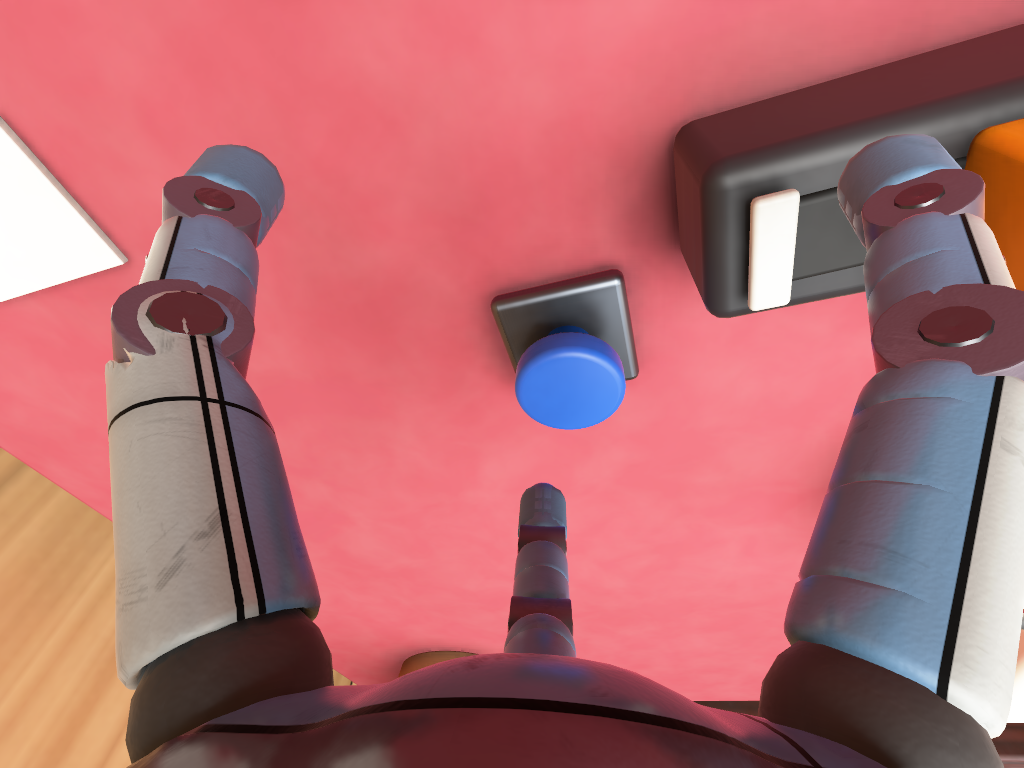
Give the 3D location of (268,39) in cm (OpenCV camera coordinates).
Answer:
(-9.2, -13.0, 17.7)

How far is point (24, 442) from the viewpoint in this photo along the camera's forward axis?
1.175ft

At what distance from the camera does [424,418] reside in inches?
12.19

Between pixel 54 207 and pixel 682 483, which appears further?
pixel 682 483

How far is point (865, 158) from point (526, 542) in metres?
0.138

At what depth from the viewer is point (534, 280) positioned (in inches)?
9.31

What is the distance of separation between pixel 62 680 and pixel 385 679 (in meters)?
0.369

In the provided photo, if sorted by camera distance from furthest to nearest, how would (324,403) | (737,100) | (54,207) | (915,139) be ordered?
(324,403) > (54,207) > (737,100) > (915,139)

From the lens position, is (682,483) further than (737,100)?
Yes

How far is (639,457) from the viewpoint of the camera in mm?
321

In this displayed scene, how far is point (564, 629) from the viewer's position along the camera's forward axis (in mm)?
126

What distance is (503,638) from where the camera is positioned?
55.1 cm

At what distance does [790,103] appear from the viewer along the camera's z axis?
16.1 cm

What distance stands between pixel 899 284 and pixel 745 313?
4.18 inches

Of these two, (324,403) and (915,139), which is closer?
(915,139)

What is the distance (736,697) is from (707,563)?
1.228 ft

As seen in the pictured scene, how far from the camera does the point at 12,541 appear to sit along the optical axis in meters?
0.447

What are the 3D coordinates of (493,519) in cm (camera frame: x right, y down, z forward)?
(-1.5, 11.1, 38.4)

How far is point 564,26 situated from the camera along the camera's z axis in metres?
0.168

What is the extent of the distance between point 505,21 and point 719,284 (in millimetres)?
121

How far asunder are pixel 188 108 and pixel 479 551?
0.363 m

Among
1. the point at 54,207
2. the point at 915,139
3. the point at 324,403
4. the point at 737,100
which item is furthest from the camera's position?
the point at 324,403

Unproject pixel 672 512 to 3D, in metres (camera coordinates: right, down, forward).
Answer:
(0.123, 0.099, 0.361)
